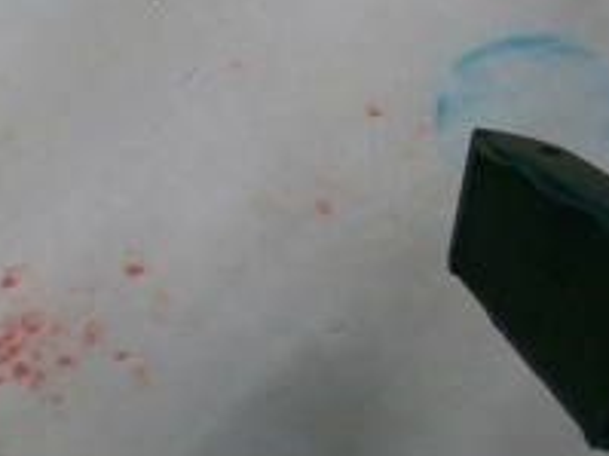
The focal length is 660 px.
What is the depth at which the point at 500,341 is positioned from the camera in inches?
5.23

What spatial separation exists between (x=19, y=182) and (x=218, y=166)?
0.055 m

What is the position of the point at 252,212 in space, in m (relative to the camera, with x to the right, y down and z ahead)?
(-0.012, -0.004, 0.154)

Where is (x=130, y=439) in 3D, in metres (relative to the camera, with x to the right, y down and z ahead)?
(-0.035, 0.042, 0.129)

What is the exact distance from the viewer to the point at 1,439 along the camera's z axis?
131 millimetres

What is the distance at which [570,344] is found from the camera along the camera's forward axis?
88 mm

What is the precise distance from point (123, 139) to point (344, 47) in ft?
0.206

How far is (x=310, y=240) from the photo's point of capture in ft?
0.486

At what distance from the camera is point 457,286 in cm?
13.9

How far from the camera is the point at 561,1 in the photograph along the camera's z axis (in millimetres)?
176

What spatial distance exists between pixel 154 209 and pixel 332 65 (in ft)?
0.195

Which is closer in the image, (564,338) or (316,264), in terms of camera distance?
(564,338)

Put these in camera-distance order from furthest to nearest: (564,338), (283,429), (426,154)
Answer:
(426,154)
(283,429)
(564,338)

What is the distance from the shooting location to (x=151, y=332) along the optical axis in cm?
14.0

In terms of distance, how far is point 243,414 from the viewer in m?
0.129

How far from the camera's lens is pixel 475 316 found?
0.136 m

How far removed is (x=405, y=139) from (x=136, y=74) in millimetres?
77

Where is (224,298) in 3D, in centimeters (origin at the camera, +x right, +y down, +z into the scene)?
(-1.7, 1.5, 14.3)

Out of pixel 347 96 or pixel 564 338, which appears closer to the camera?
pixel 564 338

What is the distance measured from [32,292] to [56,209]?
0.076ft

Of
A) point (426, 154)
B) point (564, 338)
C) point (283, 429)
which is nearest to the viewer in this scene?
point (564, 338)

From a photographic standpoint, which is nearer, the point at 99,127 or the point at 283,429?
the point at 283,429

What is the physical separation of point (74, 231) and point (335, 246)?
63 millimetres
